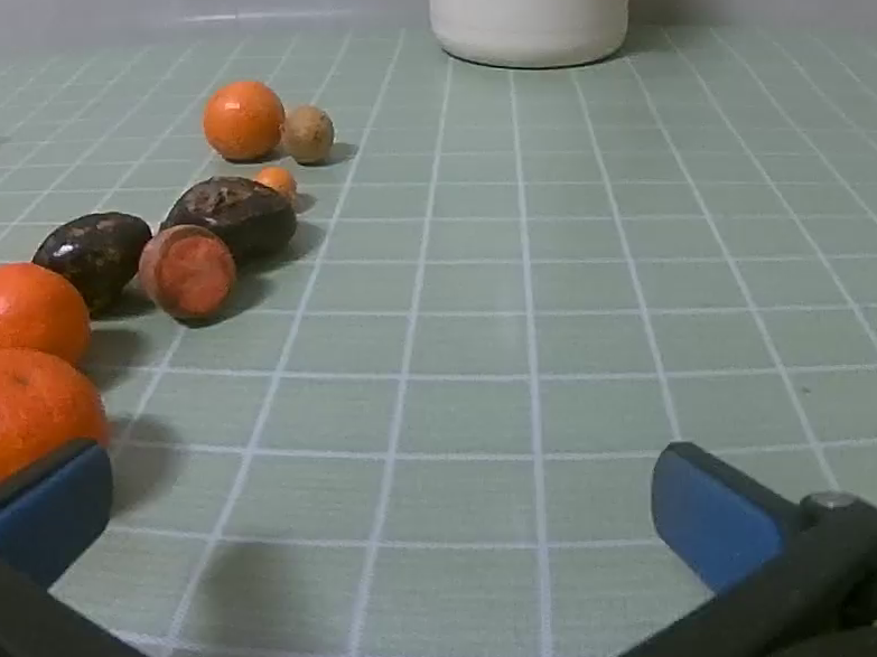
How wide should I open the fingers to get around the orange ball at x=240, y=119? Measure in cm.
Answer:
~3.9cm
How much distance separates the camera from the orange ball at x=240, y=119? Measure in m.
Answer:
~0.389m
